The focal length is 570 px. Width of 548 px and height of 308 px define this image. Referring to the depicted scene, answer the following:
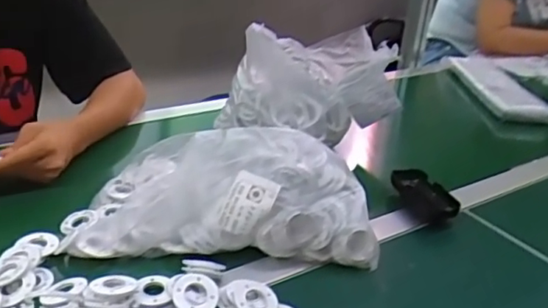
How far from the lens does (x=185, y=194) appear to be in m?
0.669

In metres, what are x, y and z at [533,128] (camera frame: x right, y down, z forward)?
(0.528, -0.052, 1.162)

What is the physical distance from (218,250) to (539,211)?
0.877 metres

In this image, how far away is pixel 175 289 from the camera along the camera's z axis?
1.808 ft

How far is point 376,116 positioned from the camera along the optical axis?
891mm

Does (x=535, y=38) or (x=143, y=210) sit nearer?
(x=143, y=210)

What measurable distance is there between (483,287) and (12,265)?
1.670 feet

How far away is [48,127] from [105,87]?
0.613 feet

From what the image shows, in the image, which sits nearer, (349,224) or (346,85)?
(349,224)

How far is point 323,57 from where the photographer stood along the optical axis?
87.7 centimetres

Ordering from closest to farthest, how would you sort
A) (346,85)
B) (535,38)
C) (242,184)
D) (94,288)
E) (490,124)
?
(94,288), (242,184), (346,85), (490,124), (535,38)

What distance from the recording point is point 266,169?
642 millimetres

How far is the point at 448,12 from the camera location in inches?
72.02

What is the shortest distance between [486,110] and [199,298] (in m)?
0.819

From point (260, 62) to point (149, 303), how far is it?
13.94 inches

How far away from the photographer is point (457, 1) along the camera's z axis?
1.791 m

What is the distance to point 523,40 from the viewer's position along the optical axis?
1559 mm

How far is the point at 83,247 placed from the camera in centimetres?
61.1

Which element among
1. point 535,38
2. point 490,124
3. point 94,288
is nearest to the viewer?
point 94,288

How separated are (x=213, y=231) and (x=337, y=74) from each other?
373 mm

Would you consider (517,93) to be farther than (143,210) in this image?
Yes

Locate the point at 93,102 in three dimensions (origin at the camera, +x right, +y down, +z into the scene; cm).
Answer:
(-26.7, -7.7, 84.9)

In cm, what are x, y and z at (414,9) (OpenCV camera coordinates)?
(32.1, -33.0, 130.9)
